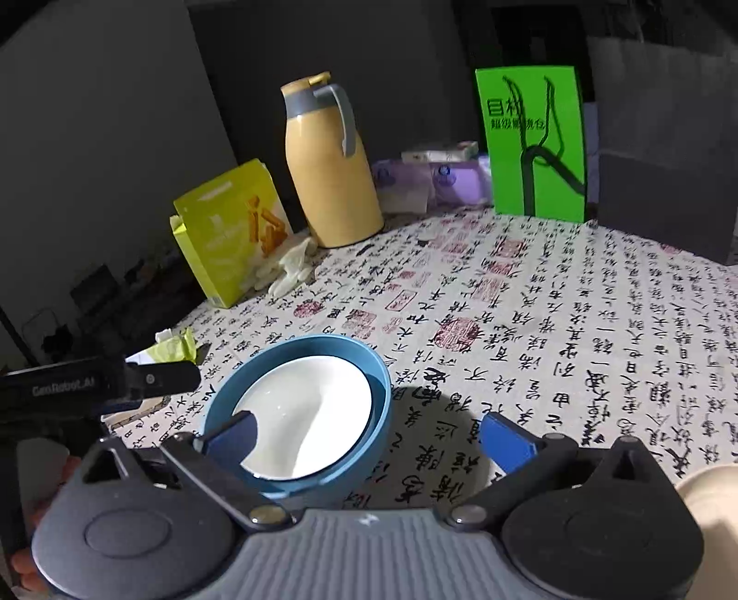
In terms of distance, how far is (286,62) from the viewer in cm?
240.9

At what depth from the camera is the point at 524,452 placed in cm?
9.4

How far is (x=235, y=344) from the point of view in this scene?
18.58 inches

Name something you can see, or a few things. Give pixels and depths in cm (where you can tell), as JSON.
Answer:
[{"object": "white bowl", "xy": [309, 416]}, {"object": "tablecloth", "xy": [577, 323], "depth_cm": 33.6}, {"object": "blue bowl", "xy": [365, 457], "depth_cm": 20.7}]

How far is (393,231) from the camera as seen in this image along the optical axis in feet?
2.10

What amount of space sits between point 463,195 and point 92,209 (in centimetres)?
241.7

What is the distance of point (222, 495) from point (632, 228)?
2.141 ft

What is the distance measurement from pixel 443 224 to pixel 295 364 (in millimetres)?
444

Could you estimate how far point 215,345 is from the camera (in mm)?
482

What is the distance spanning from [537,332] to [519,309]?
47 millimetres

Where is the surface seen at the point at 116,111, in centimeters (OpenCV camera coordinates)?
(-183.9, -160.9, 156.4)

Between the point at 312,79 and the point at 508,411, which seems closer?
the point at 508,411

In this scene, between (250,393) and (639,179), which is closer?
(250,393)

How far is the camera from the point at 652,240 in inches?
16.59

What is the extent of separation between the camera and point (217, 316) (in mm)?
554

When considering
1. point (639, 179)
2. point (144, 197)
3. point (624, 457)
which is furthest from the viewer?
point (144, 197)

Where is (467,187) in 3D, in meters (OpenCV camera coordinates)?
(0.198, -0.298, 0.636)

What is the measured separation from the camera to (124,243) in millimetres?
1936
